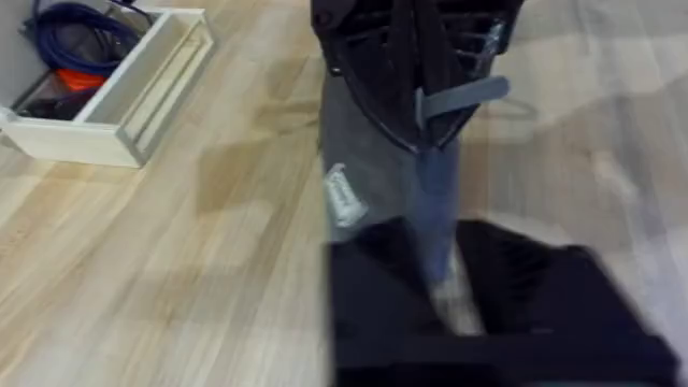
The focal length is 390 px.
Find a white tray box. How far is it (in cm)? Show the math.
Position in the image: (118, 91)
Edge pixels: (37, 158), (213, 43)
Span in pixels = √((213 − 37)² + (158 − 43)²) = 210 px
Actual span ≈ 20.0 cm
Distance = focal length × actual span / span in pixels = 390 × 20.0 / 210 = 37.1 cm
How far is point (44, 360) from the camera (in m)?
0.24
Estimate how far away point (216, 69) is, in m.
0.41
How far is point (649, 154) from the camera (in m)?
0.30
